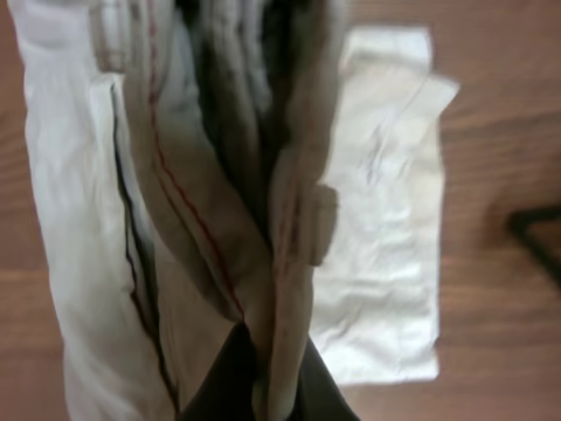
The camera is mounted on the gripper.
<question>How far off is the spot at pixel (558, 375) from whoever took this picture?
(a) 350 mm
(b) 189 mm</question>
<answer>a</answer>
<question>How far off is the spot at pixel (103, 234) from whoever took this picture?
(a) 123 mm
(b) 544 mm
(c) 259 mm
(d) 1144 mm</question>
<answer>c</answer>
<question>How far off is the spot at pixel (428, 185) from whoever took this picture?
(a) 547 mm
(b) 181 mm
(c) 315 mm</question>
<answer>c</answer>
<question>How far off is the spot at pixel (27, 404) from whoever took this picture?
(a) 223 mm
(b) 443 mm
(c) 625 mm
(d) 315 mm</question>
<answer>d</answer>
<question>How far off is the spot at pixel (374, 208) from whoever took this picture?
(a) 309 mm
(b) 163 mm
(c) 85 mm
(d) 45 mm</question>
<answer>a</answer>
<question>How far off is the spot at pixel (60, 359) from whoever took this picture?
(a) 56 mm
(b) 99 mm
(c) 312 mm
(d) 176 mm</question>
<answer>c</answer>
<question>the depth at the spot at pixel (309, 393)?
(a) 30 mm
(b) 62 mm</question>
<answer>b</answer>
